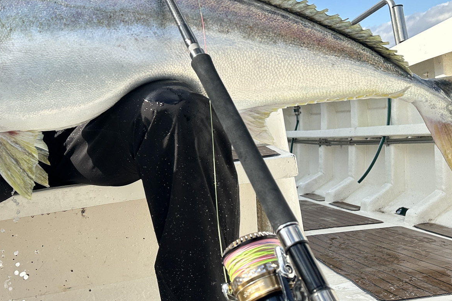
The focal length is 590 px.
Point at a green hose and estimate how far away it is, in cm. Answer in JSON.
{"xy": [380, 144], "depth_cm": 241.2}
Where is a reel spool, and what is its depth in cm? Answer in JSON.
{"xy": [259, 284], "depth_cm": 62.8}
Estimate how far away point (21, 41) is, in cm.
90.3
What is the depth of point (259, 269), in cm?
63.4
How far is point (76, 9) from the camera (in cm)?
92.5
